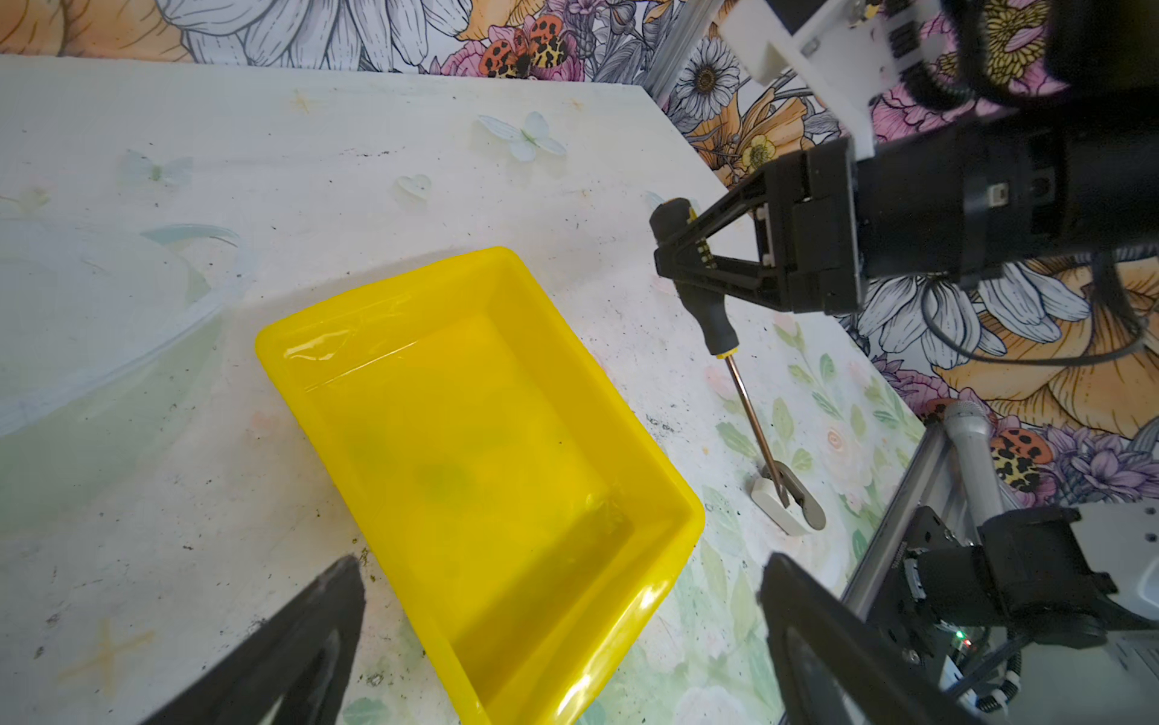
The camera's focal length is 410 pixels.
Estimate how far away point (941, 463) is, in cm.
54.0
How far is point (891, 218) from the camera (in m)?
0.167
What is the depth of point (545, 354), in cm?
32.9
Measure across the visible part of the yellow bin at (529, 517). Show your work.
Real size ~ 25.0 cm
Opposite edges: (394, 278), (613, 670)
Size in pixels = sqrt((613 - 394)**2 + (670 - 278)**2) = 449 px
